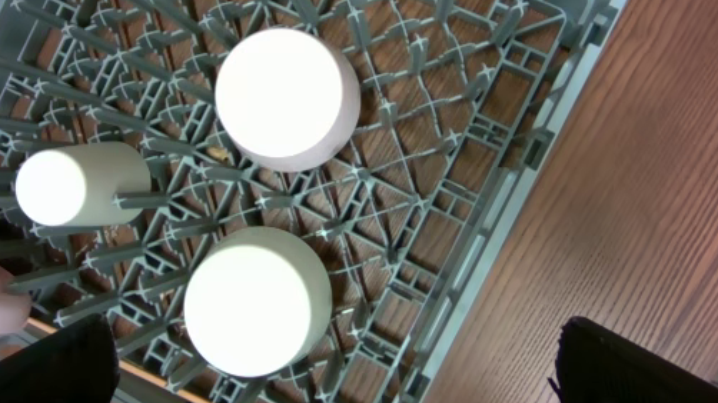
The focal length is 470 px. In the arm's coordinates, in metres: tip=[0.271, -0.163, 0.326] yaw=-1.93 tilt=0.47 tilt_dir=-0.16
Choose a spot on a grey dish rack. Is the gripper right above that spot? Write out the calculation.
Grey dish rack: pixel (468, 6)
Spot straight below the gripper: (372, 220)
Gap right in the picture ~ 0.086 m
Gap up in the picture ~ 0.194 m
Picture right, in the arm's axes = (cos(yaw), sin(yaw)) = (cos(-1.93), sin(-1.93)) = (-0.352, -0.936)
Picture up, in the arm's axes = (-sin(yaw), cos(yaw)) = (0.936, -0.352)
Move = gap right * picture right + gap up * picture up = 0.086 * (-0.352, -0.936) + 0.194 * (0.936, -0.352) = (0.151, -0.149) m
New position = tip + move = (0.271, -0.163) + (0.151, -0.149) = (0.422, -0.312) m
Distance to move = sqrt(0.151**2 + (-0.149)**2) = 0.212 m
Lined up (within 0.02 m)? 0.212 >= 0.02, so no
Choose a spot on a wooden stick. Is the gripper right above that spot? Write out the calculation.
Wooden stick: pixel (133, 367)
Spot straight below the gripper: (372, 220)
Gap right in the picture ~ -0.216 m
Gap up in the picture ~ -0.136 m
Picture right, in the arm's axes = (cos(yaw), sin(yaw)) = (cos(-1.93), sin(-1.93)) = (-0.352, -0.936)
Picture up, in the arm's axes = (-sin(yaw), cos(yaw)) = (0.936, -0.352)
Move = gap right * picture right + gap up * picture up = -0.216 * (-0.352, -0.936) + (-0.136) * (0.936, -0.352) = (-0.051, 0.250) m
New position = tip + move = (0.271, -0.163) + (-0.051, 0.250) = (0.220, 0.087) m
Distance to move = sqrt((-0.051)**2 + 0.250**2) = 0.255 m
Lined up (within 0.02 m)? 0.255 >= 0.02, so no
